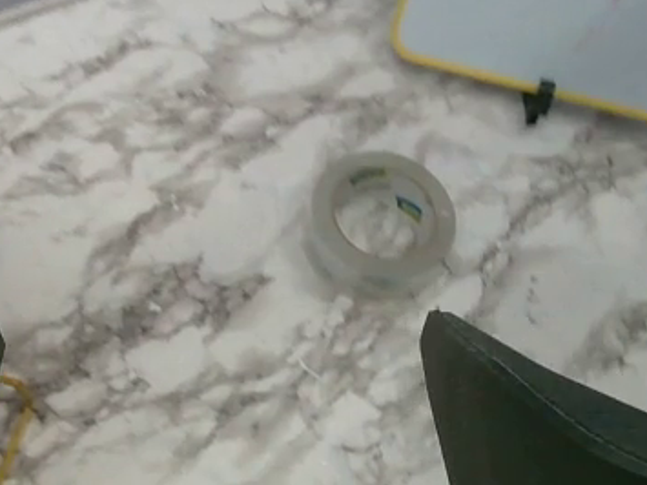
Along the camera's viewing axis, the spot at (241, 166) is 58.7 centimeters out.
Along the camera's viewing axis, the spot at (423, 301) is 56.0 centimeters out.
Along the camera's viewing axis, the spot at (31, 425) is 45.9 centimeters out.
Along the camera's viewing axis, the spot at (276, 290) is 54.0 centimeters out.
Along the camera's viewing axis, the spot at (349, 332) is 53.6 centimeters out.
Along the camera's viewing axis, the spot at (392, 225) is 58.8 centimeters out.
